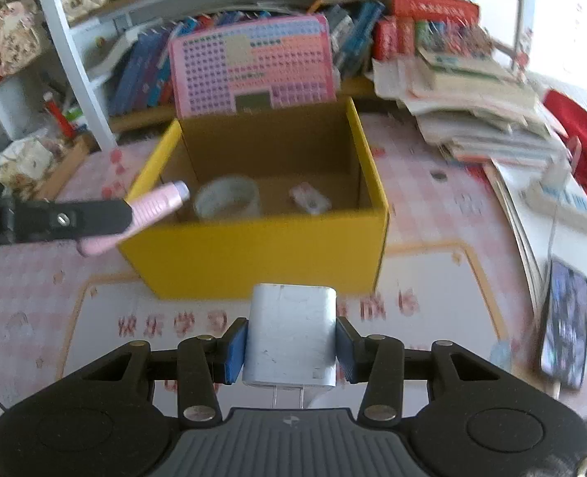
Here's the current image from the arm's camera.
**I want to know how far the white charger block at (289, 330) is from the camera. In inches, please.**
5.0 in.

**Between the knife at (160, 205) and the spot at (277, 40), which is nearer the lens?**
The knife at (160, 205).

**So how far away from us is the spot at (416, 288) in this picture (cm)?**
30.8 cm.

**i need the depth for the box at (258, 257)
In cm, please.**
26.0 cm.

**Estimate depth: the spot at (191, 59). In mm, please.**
511 mm.

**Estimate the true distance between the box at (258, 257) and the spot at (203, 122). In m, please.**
0.229 m.

